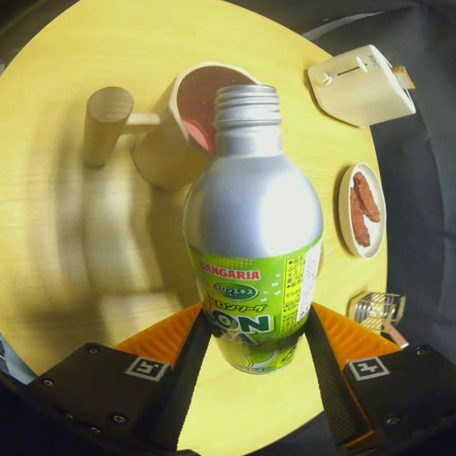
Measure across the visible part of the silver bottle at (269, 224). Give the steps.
Actual span ~ 5.7 cm
Opposite edges: (186, 246), (321, 211)
Span in the image = sqrt((321 - 186)**2 + (246 - 211)**2) = 139 px
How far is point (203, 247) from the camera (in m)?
0.086
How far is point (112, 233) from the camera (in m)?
0.194
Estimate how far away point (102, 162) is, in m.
0.175
